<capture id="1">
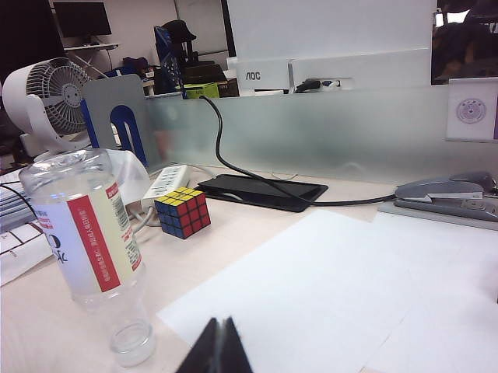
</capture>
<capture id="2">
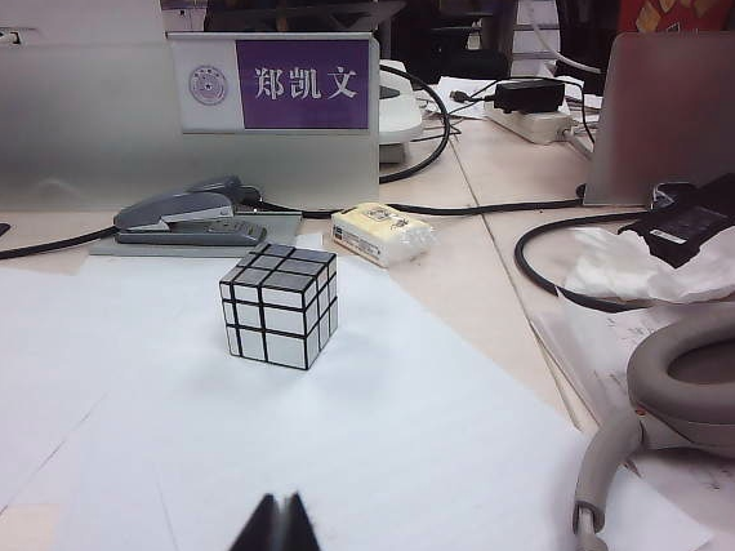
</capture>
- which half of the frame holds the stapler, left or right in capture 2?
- Left.
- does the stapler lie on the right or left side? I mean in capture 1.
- Right.
